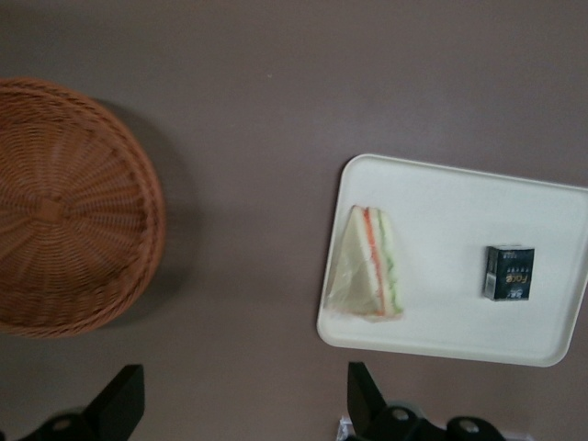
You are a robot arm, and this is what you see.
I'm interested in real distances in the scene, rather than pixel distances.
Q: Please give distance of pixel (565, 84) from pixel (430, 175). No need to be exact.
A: 211 millimeters
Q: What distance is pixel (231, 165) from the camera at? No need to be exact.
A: 455 millimeters
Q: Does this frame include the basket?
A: yes
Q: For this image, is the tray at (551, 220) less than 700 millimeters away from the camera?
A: yes
